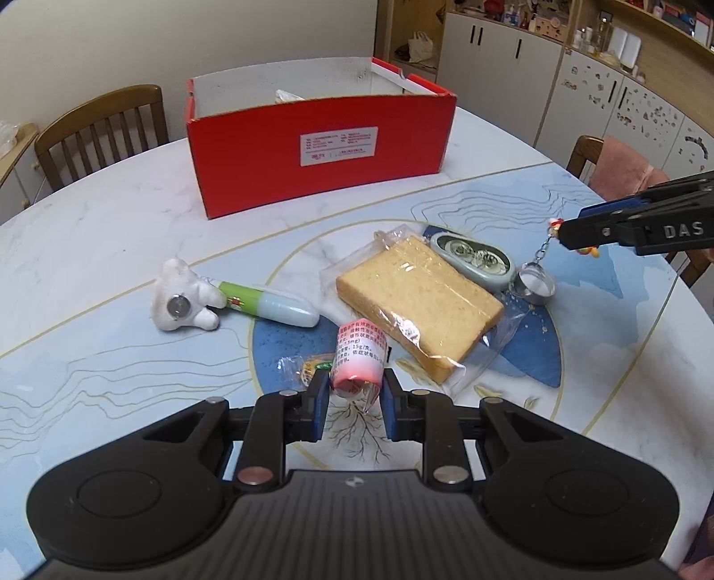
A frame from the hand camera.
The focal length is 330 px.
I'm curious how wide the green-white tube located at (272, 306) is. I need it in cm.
2.2 cm

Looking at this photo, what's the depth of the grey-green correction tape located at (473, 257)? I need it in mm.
283 mm

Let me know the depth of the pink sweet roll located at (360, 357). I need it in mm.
136 mm

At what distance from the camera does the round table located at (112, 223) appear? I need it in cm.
31.2 cm

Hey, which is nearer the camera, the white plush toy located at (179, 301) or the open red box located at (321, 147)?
the white plush toy

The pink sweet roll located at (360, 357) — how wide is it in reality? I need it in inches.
0.9 in

